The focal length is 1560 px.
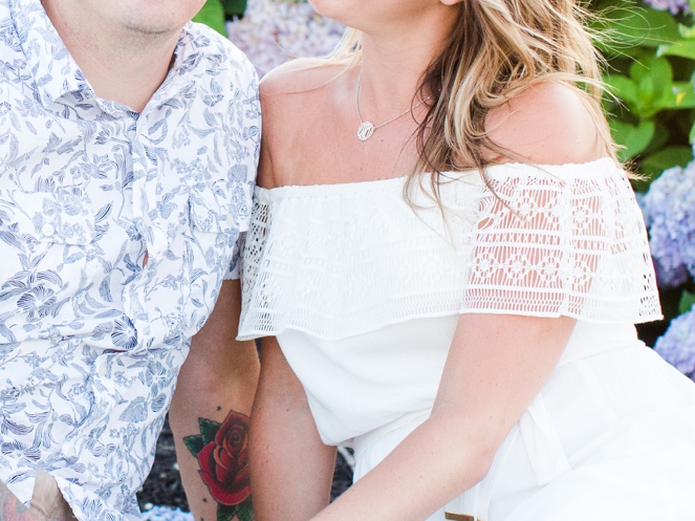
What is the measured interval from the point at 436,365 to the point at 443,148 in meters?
0.37

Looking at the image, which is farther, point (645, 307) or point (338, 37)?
point (338, 37)

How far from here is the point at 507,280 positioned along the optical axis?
253 centimetres

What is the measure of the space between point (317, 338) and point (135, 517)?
443mm

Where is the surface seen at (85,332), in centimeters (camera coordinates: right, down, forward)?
(-44, 12, 261)

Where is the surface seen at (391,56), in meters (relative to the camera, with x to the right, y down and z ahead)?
(0.08, -0.37, 2.80)

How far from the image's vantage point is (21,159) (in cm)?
259

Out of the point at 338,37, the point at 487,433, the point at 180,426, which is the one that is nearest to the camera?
the point at 487,433

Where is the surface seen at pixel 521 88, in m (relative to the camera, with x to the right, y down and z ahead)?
(0.30, -0.29, 2.69)

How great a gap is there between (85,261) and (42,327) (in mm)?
131

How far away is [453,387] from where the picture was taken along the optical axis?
253 cm

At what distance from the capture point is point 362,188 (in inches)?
107

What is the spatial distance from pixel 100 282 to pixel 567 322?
0.78 m

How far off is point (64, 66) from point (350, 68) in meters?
0.59

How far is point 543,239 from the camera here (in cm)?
256

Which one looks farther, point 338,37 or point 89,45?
point 338,37

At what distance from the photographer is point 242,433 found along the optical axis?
2.97 metres

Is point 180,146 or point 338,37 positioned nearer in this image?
point 180,146

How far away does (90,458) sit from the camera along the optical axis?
8.54ft

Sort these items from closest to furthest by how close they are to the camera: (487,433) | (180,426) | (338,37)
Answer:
(487,433), (180,426), (338,37)

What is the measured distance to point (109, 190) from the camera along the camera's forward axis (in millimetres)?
2664

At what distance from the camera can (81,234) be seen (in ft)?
8.58

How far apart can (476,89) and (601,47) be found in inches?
65.2
